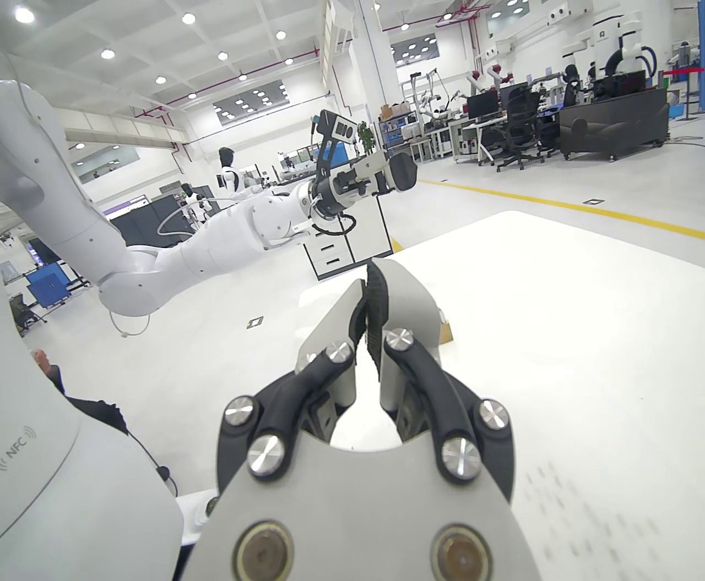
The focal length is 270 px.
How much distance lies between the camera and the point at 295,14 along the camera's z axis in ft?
15.281

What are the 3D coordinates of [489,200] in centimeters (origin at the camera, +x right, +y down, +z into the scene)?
(156.4, -94.9, 308.6)

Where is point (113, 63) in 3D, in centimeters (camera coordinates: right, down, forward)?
(-417.3, -369.1, 386.6)

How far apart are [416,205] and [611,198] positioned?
2.242m

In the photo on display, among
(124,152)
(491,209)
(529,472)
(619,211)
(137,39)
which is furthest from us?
(124,152)

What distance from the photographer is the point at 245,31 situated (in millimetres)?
4620

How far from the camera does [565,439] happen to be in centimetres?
21.8

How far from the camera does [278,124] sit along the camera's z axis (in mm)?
6276

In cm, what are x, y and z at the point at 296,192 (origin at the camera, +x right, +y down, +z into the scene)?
(-10.0, -14.5, 43.0)

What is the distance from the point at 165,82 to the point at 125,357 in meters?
5.889

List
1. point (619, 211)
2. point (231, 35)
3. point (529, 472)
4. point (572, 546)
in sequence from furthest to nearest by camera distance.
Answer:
1. point (231, 35)
2. point (619, 211)
3. point (529, 472)
4. point (572, 546)

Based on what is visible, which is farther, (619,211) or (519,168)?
(519,168)

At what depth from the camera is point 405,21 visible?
568.2 centimetres

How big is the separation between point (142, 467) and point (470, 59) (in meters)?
8.488

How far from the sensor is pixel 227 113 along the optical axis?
608.2 cm

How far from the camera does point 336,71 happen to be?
6115 mm

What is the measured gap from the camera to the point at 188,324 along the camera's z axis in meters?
2.721

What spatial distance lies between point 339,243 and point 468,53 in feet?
22.473

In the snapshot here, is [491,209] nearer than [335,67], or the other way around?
[491,209]

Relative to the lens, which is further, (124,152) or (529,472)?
(124,152)

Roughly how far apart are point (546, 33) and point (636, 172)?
15.388 ft

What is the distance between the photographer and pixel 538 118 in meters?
3.915

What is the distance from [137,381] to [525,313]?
107.34 inches
